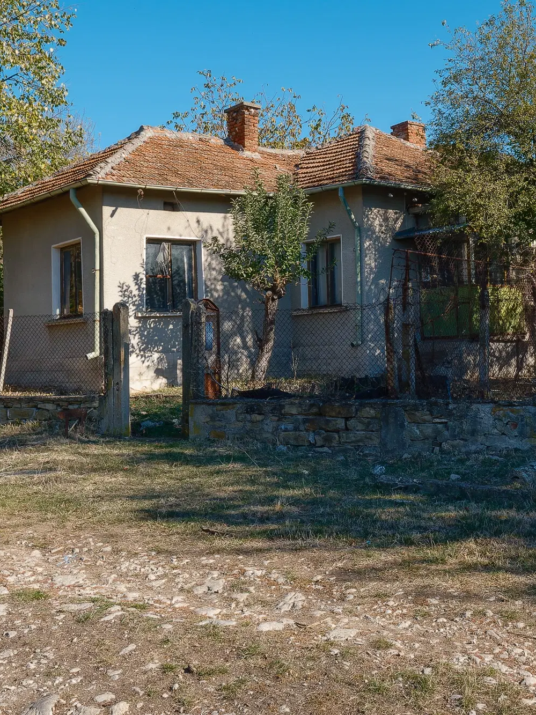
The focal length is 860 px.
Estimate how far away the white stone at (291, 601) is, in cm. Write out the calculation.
Edges: (277, 603), (305, 599)
Real span ≈ 14.3 cm
Apparent span = sqrt((305 - 277)^2 + (603 - 599)^2) = 28 px
Distance from the camera = focal length * real span / apparent span = 860 * 14.3 / 28 = 439.2 cm
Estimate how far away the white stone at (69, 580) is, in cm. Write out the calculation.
Edges: (52, 580), (83, 580)
Real span ≈ 17.5 cm
Apparent span = 83 - 52 = 31 px
Distance from the camera = focal length * real span / apparent span = 860 * 17.5 / 31 = 485.5 cm
